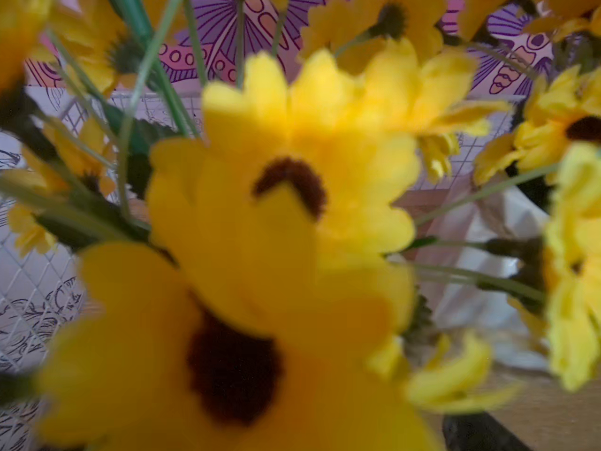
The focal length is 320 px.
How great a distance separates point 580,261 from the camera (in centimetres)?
7.7

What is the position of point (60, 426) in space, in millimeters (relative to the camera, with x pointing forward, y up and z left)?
(46, -29, 37)

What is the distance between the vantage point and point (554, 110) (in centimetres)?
10.0

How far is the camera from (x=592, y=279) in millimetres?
76

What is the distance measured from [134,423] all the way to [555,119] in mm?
132

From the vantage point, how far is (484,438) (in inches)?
3.17

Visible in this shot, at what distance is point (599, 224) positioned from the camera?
7.6cm

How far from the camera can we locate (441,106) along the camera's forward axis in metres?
0.078

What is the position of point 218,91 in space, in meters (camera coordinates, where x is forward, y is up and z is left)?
(0.059, 0.024, 0.016)

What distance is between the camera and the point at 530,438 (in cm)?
14.0

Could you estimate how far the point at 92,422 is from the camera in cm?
4.8

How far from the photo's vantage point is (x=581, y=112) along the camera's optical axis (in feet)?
0.315

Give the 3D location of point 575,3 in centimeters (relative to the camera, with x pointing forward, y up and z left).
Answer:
(10.6, 6.7, -8.9)
